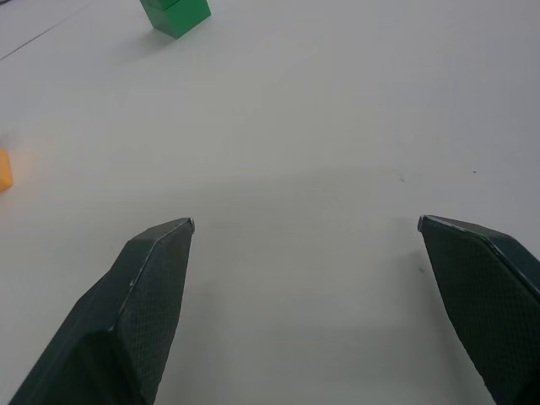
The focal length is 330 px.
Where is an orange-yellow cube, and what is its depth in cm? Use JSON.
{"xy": [6, 179], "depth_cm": 17.3}
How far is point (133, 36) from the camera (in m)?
0.238
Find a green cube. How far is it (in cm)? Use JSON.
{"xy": [175, 20], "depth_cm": 21.3}
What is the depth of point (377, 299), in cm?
10.1
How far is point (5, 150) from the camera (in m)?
0.194
